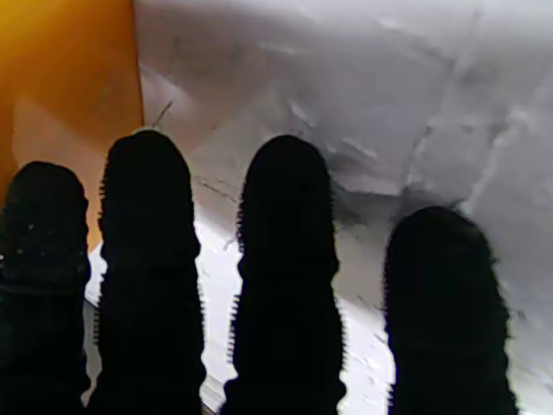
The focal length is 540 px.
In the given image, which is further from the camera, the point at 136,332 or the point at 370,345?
the point at 370,345

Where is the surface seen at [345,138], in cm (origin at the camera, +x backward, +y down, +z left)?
(-10.3, -1.2, -1.1)

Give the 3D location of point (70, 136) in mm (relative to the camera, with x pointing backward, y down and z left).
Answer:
(-110, -15, 44)

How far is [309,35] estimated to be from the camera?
0.305ft

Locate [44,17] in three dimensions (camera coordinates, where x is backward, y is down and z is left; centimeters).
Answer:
(-9.0, -3.4, 4.1)

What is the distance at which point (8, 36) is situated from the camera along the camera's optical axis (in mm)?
87

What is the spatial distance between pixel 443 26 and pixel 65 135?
0.235 feet

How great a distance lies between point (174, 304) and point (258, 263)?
0.053 feet

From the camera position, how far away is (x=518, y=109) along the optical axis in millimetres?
82

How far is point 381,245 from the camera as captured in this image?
124mm

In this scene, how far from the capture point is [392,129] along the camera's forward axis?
98 millimetres

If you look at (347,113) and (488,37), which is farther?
(347,113)

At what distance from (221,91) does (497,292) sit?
0.206 ft

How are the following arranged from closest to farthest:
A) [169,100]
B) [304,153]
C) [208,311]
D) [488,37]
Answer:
[488,37] < [304,153] < [169,100] < [208,311]

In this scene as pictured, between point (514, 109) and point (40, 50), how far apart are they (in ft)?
0.25

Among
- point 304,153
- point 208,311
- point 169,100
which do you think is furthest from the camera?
point 208,311

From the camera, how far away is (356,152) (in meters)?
0.10

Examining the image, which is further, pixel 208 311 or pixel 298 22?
pixel 208 311

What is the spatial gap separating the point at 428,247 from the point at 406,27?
0.03 meters

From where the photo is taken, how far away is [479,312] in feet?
0.30

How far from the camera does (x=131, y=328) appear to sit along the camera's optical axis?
0.09 m

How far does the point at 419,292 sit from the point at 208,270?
11.7cm

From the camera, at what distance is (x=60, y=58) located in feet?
0.32
